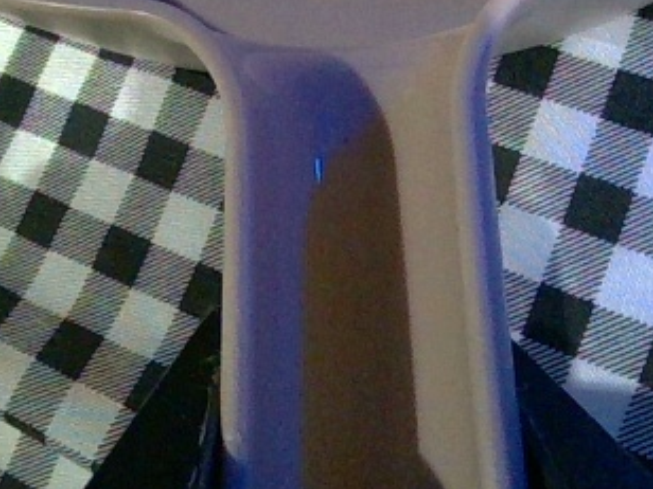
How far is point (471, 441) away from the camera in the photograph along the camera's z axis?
8.3cm

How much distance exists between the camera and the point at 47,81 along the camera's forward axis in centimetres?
17.7

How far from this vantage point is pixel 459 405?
8.5 cm

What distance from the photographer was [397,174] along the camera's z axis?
101 mm

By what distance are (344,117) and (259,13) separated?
0.197 ft

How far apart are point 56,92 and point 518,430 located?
130 millimetres

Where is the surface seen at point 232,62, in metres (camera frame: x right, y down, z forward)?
(-0.010, -0.020, 0.092)

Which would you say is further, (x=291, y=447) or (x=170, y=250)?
(x=170, y=250)

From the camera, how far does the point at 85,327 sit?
6.46 inches

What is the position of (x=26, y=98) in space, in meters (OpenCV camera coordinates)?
(-0.065, -0.032, 0.178)

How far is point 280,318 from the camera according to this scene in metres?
0.091

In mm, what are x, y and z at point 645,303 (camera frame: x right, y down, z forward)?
(54, 10, 149)

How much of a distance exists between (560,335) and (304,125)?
0.071 m

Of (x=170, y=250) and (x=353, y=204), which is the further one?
(x=170, y=250)

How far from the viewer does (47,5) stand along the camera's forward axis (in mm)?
100

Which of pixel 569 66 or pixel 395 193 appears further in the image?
pixel 569 66

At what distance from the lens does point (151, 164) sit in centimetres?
16.9

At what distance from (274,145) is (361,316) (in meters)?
0.022

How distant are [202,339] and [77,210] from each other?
0.088 m

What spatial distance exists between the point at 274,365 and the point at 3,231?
0.106m

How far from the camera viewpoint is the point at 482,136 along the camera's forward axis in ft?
0.283
